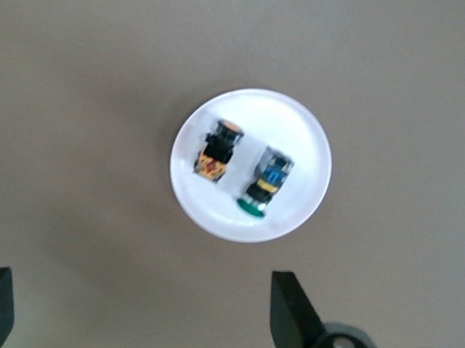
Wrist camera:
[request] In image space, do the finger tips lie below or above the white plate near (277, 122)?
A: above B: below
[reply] B
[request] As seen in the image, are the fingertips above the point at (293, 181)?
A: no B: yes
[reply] A
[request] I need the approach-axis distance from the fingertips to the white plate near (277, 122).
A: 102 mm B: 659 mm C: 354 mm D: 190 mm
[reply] C
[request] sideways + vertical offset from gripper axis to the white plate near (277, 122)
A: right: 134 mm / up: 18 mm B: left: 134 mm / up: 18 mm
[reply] A
